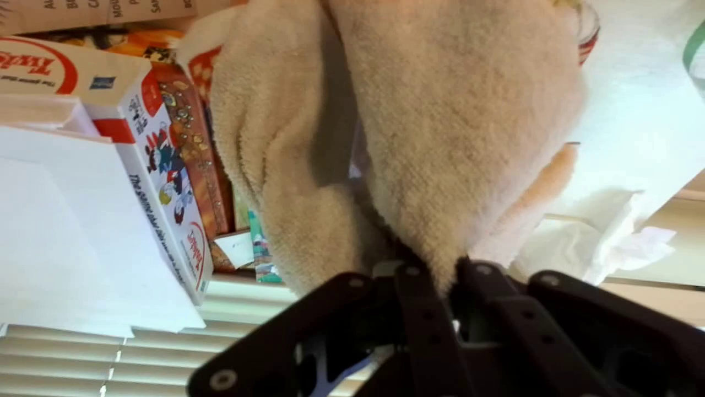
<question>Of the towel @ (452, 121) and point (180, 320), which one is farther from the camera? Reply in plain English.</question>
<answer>Of point (180, 320) and the towel @ (452, 121), the one farther from the camera is point (180, 320).</answer>
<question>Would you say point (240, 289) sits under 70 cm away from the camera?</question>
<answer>Yes.</answer>
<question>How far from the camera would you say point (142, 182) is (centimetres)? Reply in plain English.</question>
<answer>Seen from the camera, point (142, 182) lies at a depth of 28 cm.</answer>
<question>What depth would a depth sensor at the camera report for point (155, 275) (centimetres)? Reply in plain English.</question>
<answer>Point (155, 275) sits 36 cm from the camera.</answer>
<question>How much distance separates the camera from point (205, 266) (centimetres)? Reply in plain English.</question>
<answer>The depth at point (205, 266) is 42 cm.</answer>
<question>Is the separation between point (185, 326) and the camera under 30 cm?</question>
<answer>No.</answer>
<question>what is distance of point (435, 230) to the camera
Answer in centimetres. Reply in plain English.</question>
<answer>In camera coordinates, point (435, 230) has a depth of 12 cm.</answer>
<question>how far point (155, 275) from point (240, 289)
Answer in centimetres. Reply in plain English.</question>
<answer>The 3D distance between point (155, 275) and point (240, 289) comes to 13 cm.</answer>
